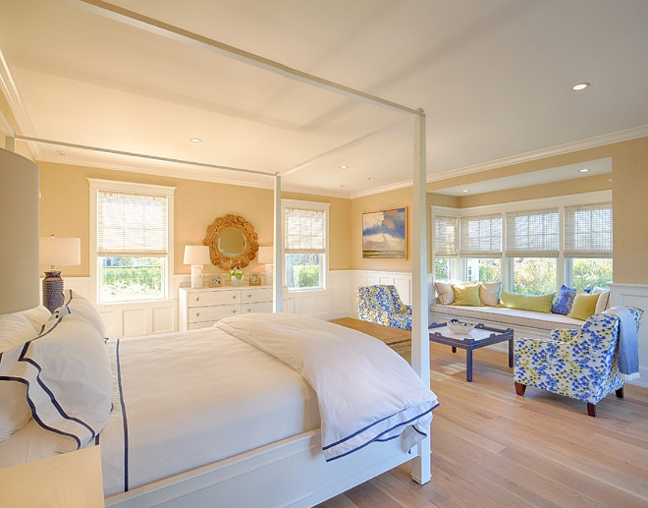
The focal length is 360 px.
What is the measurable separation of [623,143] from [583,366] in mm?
2462

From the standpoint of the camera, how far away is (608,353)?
303cm

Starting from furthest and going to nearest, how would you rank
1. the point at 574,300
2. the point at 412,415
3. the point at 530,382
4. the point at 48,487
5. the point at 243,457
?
the point at 574,300
the point at 530,382
the point at 412,415
the point at 243,457
the point at 48,487

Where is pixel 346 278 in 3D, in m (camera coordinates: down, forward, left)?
(0.52, 7.55, -0.47)

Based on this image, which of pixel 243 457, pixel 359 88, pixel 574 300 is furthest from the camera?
pixel 574 300

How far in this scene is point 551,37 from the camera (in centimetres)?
213

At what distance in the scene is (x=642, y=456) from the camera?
2.51m

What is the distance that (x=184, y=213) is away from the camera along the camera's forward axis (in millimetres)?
5605

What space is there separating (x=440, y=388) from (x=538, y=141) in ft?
9.72

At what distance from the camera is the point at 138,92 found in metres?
2.86

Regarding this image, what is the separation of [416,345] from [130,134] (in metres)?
3.62

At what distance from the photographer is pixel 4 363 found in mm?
1340

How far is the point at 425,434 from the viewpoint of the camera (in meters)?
2.16

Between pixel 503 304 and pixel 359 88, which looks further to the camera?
pixel 503 304

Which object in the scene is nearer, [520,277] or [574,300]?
[574,300]

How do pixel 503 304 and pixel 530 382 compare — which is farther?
pixel 503 304

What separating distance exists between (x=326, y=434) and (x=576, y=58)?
278 centimetres

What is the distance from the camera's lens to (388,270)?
6801 millimetres

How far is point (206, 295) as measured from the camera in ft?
17.3

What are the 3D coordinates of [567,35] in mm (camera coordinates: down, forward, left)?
(-1284, 2111, -1437)

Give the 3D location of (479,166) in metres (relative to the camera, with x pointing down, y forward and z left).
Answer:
(-1.25, 5.14, -2.23)

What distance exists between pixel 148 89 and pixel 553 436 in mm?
4167

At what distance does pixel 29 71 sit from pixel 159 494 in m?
2.86
